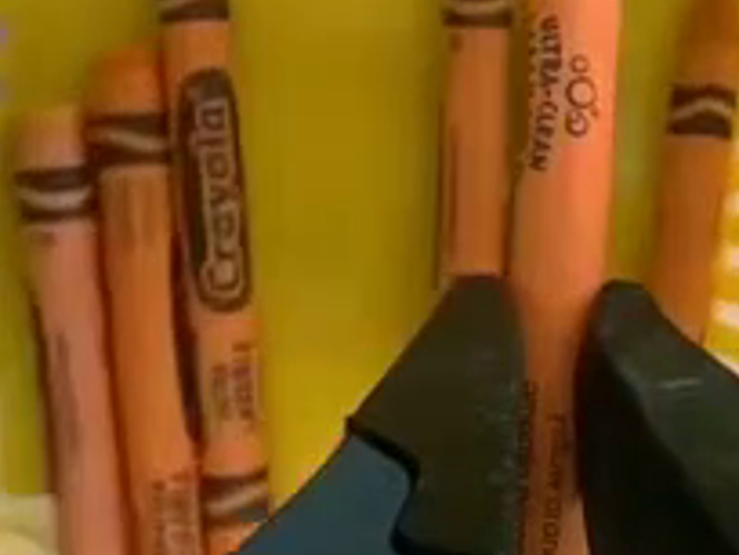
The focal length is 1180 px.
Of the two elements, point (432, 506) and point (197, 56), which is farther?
point (197, 56)

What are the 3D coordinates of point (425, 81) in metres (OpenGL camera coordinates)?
(0.007, 0.025, -0.152)

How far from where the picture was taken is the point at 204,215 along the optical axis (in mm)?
145

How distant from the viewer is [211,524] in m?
0.150

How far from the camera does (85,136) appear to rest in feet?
0.480

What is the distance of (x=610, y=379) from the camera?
0.087 m

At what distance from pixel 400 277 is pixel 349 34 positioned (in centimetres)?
3.2

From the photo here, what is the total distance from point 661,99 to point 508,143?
0.023 m

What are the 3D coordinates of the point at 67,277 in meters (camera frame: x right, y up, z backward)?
(-0.036, 0.000, -0.144)

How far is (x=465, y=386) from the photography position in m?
0.083

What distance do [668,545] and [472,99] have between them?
0.263 feet

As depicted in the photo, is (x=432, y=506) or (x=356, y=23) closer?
(x=432, y=506)

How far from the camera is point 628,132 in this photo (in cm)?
15.4

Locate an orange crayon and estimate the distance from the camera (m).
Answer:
[559,52], 0.096 m

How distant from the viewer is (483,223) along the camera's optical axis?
14.7 cm

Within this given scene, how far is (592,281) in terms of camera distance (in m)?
0.099

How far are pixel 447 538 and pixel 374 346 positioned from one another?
0.298 ft
